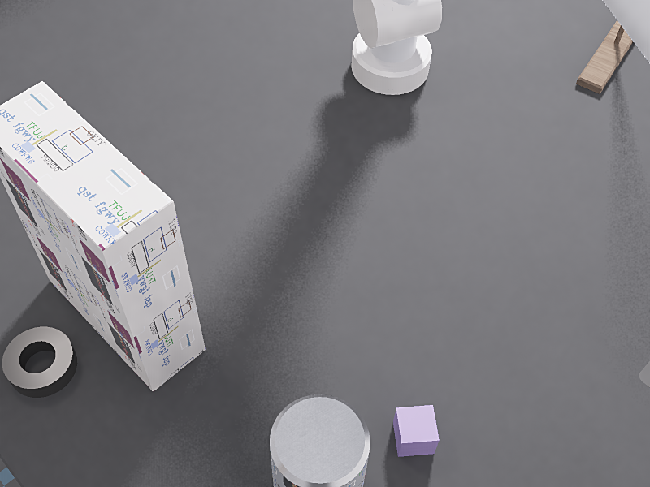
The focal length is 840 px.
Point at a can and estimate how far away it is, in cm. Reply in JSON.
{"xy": [319, 444], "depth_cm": 60.9}
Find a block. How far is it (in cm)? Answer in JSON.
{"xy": [415, 430], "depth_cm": 69.9}
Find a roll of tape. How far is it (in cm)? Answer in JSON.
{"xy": [47, 377], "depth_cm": 73.3}
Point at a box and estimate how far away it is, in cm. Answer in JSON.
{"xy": [101, 233], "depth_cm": 56.7}
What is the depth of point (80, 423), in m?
0.730
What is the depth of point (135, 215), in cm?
57.6
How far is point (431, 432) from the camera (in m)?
0.698
